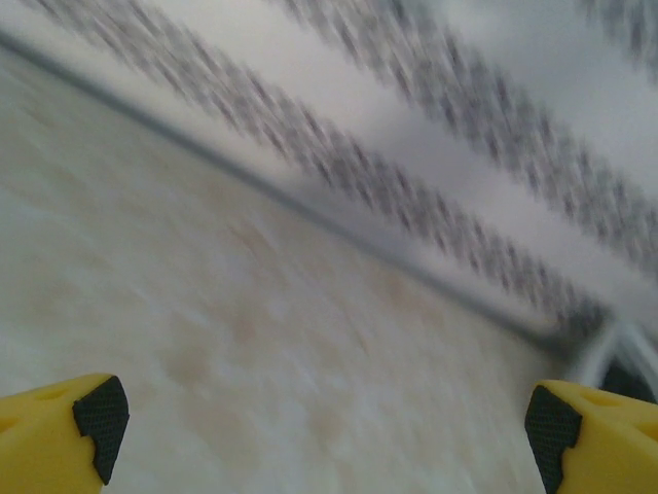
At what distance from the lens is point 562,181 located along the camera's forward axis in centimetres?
41.6

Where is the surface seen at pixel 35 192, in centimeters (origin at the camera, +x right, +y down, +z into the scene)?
(-23.1, -4.6, 32.2)

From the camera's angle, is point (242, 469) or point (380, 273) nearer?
point (242, 469)

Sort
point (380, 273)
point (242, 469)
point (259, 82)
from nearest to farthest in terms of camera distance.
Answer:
point (242, 469) → point (259, 82) → point (380, 273)

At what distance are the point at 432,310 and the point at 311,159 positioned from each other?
0.799 feet

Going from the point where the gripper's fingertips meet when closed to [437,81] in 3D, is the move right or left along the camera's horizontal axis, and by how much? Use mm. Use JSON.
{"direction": "right", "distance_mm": 102}

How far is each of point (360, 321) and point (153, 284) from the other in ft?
0.707

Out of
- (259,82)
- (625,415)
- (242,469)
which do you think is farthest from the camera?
(259,82)

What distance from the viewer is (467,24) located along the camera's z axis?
0.320 meters

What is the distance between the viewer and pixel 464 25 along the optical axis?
1.051 ft

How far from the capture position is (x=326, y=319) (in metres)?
0.418

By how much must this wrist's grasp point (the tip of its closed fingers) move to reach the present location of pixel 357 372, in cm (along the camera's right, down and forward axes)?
(3.4, 8.8, 31.2)

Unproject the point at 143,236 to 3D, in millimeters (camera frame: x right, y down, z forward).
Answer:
(-157, -13, 354)

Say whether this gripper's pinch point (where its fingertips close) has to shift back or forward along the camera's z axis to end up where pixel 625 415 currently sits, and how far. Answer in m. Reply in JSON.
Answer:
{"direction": "back", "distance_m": 0.022}

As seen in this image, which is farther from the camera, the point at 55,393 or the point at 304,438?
the point at 304,438

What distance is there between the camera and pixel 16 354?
0.870 ft

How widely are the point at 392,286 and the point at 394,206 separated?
0.098 metres

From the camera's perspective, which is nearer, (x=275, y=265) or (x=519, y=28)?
(x=519, y=28)

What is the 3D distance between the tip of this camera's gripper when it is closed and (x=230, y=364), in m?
0.266

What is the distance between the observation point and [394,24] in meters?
0.328

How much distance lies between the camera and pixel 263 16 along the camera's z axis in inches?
13.32

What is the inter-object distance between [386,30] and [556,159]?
0.695 ft

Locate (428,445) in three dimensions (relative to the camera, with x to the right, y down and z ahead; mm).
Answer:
(108, 198, 410)

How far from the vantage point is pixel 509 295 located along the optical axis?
1.872 feet

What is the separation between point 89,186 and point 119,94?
12.2 centimetres

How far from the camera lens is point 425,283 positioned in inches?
21.03

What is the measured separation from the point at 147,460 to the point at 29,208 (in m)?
0.212
